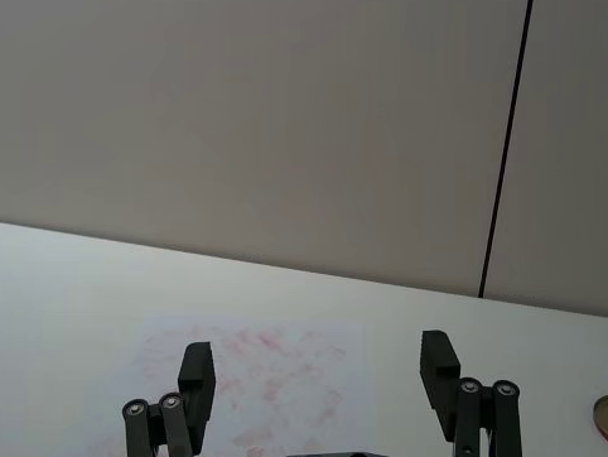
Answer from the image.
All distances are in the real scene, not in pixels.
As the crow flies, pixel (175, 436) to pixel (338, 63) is 40.0 centimeters.
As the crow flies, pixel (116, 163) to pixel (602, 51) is 50.0 centimeters.
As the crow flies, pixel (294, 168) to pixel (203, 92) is 12.3 centimeters.
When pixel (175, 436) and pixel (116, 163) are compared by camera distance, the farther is pixel (116, 163).
